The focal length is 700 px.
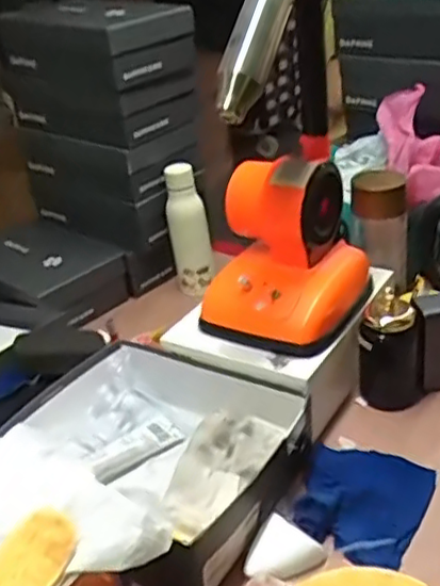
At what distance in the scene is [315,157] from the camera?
93.9 centimetres

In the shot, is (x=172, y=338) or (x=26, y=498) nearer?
(x=26, y=498)

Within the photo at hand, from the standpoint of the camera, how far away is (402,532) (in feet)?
2.487

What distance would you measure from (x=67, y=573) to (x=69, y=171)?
0.812 m

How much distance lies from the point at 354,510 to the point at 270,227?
1.160 feet

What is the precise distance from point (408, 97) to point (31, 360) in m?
0.742

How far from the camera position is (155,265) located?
124.7 cm

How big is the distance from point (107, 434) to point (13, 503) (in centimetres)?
27.7

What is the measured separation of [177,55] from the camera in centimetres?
109.5

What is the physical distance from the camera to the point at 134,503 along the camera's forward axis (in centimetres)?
64.2

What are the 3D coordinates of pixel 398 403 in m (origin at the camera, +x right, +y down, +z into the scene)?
(0.253, 0.155, 0.985)

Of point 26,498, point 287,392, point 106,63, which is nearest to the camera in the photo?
point 26,498

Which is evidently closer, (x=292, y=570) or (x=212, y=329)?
(x=292, y=570)

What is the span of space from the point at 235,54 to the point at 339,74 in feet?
2.243

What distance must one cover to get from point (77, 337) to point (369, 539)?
1.611 feet

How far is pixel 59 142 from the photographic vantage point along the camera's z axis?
1228mm

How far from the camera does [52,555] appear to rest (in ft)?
1.986

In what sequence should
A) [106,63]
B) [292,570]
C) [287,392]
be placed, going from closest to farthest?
[292,570] → [287,392] → [106,63]

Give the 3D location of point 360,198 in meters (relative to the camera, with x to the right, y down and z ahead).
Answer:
(0.214, -0.144, 1.054)

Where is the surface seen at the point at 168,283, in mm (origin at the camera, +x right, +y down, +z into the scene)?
(-91, -17, 1256)

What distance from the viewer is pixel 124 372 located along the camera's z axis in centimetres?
98.9

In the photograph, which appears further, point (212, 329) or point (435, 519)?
point (212, 329)

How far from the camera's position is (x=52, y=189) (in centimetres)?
130.6
